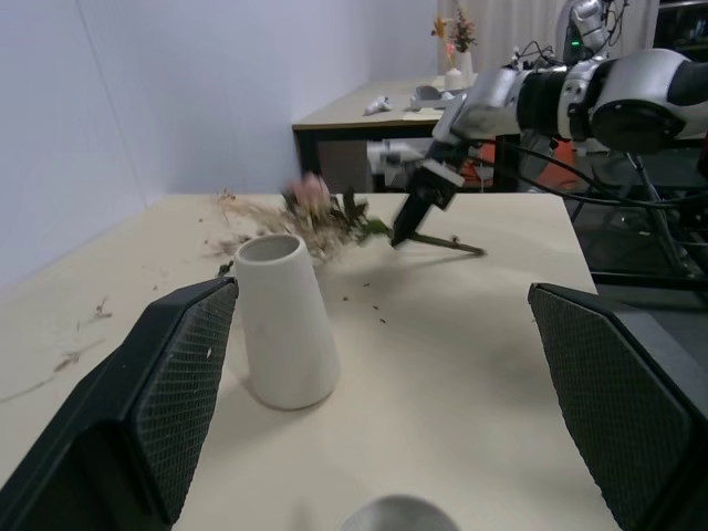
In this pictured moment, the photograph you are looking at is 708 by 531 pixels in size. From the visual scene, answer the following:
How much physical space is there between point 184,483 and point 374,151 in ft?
1.400

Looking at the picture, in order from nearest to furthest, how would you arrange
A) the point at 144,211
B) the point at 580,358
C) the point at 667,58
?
the point at 580,358, the point at 667,58, the point at 144,211

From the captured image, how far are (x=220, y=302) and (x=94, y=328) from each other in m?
0.493

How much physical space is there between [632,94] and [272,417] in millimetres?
372

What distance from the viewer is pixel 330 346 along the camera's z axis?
14.15 inches

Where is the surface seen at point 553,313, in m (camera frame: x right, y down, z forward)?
(0.043, 0.010, 0.094)

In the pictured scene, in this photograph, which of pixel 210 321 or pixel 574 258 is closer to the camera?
pixel 210 321

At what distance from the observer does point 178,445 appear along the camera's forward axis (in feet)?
0.229

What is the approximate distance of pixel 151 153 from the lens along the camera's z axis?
830 millimetres

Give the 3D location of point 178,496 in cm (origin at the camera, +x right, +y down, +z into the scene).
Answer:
(-2.9, 3.8, 7.1)

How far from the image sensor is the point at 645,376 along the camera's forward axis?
66mm

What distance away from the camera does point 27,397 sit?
0.404 m

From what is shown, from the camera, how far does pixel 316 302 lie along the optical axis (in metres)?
0.336

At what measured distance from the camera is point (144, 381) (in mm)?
62

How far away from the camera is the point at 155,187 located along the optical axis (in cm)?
84.4

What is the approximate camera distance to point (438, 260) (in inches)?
21.83

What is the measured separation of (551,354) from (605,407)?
2.3 cm

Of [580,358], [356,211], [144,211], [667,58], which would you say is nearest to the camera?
[580,358]

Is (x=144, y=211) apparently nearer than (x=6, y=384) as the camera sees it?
No

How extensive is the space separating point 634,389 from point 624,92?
0.341 metres

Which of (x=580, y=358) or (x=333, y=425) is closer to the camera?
(x=580, y=358)

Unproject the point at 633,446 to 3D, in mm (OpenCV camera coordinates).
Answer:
(44, 28, 67)
